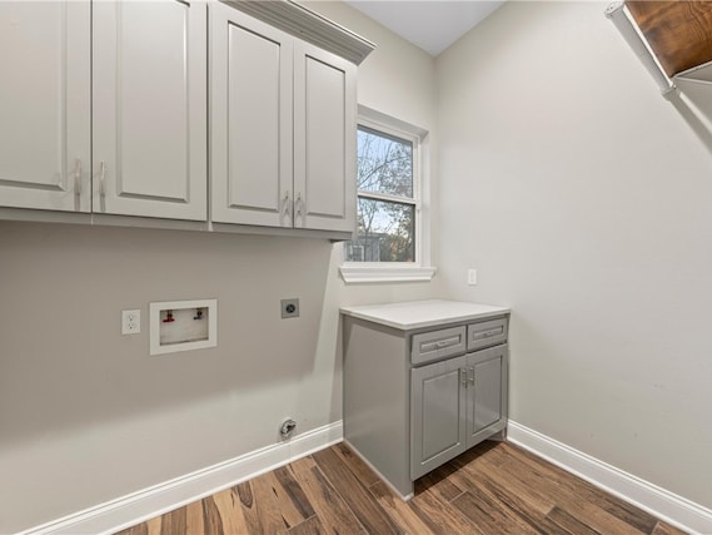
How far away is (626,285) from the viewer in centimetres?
152

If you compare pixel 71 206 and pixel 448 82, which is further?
pixel 448 82

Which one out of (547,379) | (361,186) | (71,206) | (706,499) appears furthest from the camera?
(361,186)

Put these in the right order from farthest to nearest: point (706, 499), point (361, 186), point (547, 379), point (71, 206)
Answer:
point (361, 186) → point (547, 379) → point (706, 499) → point (71, 206)

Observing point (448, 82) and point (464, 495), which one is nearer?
point (464, 495)

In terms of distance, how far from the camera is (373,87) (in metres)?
2.14

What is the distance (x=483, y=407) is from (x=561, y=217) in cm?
124

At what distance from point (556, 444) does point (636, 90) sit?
6.43ft

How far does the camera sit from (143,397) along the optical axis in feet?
4.48

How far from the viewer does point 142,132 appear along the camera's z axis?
1.09m

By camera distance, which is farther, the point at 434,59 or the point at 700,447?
the point at 434,59

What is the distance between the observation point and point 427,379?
153 cm

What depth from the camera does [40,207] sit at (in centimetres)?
94

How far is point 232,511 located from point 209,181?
1557mm

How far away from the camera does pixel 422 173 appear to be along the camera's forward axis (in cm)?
254

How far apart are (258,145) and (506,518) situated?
2081 millimetres

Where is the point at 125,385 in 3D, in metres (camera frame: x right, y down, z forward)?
(-1.07, 0.54, 1.33)

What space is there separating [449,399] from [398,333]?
51cm

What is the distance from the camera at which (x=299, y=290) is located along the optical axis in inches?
71.1

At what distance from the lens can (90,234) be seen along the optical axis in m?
1.25

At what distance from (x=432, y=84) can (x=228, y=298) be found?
2419 mm

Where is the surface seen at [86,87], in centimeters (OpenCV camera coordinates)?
(-94, -63, 100)

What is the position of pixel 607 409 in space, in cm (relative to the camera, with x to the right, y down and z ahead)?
(134, 76, 158)
